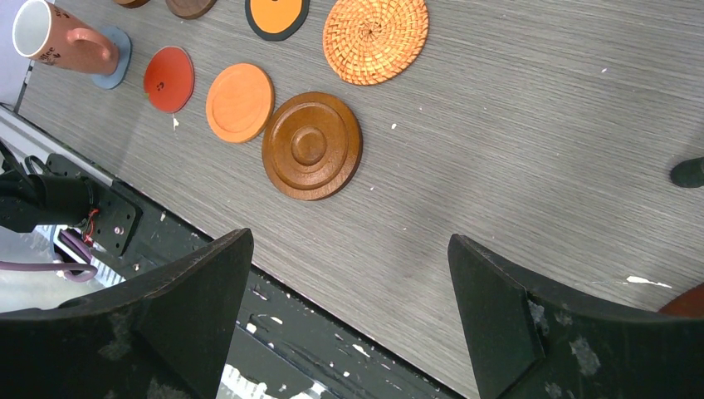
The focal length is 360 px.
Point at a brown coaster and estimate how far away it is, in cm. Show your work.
Position in the image: (311, 145)
Endpoints: (311, 92), (311, 199)
Size in pixels = 199 - 92 = 107 px
Physical size: about 10.8 cm
Depth = focal length * physical size / size in pixels = 360 * 10.8 / 107 = 36.3 cm
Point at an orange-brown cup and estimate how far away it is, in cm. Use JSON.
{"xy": [55, 39], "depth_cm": 39.8}
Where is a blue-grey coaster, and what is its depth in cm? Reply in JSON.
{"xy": [106, 81], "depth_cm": 48.5}
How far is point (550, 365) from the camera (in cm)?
7.3
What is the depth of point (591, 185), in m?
0.279
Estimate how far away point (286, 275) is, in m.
0.373
